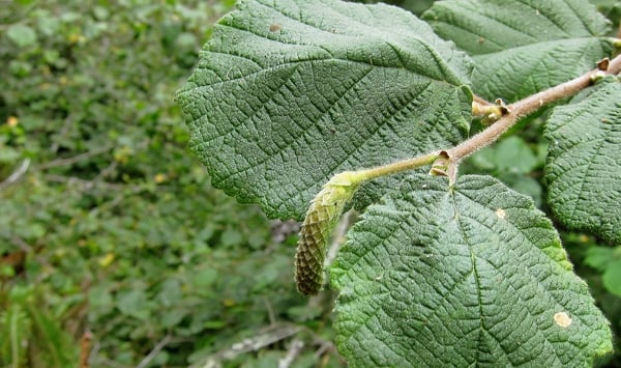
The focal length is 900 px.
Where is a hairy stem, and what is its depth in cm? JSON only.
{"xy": [398, 166], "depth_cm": 20.0}
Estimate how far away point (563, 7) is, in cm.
26.6
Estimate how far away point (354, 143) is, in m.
0.21
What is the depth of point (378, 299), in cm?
18.7
